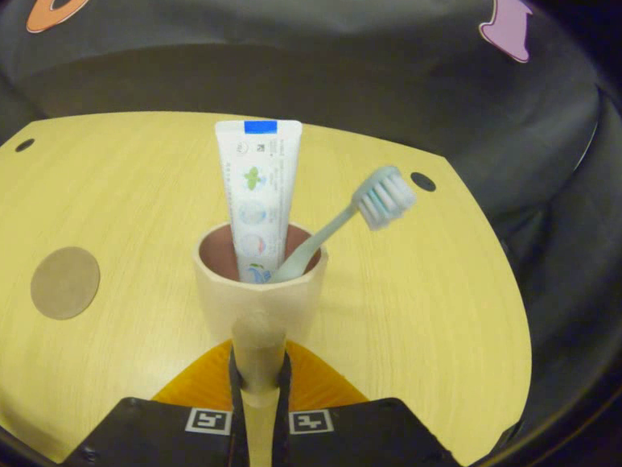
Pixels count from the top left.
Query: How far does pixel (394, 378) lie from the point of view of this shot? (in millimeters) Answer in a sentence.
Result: In camera coordinates, pixel (394, 378) has a depth of 215 mm.
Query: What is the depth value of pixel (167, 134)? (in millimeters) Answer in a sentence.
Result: The distance from the camera to pixel (167, 134) is 379 mm.
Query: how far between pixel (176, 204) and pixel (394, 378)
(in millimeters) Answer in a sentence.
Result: distance from pixel (176, 204) to pixel (394, 378) is roughly 337 mm
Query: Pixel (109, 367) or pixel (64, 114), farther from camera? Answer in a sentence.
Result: Comparing pixel (109, 367) with pixel (64, 114), the object at greater depth is pixel (64, 114).
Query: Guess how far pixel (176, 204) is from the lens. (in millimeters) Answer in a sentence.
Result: From the viewpoint of this photo, pixel (176, 204) is 288 mm away.
